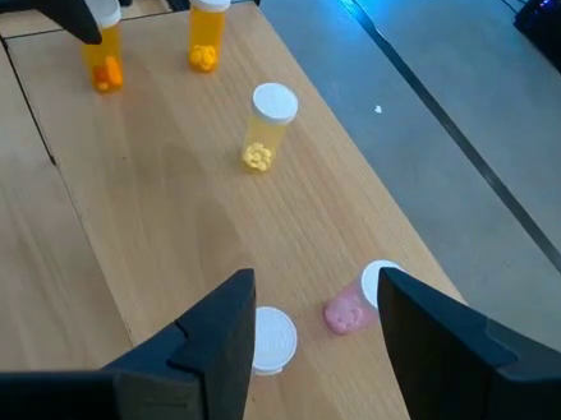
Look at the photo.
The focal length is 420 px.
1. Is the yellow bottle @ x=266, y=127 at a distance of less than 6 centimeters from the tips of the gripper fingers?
No.
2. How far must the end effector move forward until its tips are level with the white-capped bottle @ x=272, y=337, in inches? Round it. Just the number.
2
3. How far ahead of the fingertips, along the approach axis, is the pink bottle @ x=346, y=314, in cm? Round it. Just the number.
11
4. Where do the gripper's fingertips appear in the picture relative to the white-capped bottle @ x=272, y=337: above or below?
Above.
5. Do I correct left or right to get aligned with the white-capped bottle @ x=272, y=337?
left
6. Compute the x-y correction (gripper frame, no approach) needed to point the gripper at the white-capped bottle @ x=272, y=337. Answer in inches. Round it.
left by 1; down by 2
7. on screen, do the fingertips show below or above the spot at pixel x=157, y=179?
Below.
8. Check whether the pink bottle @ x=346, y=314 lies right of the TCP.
Yes.
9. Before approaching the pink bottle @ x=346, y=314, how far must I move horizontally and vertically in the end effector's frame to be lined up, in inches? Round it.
right by 1; down by 3
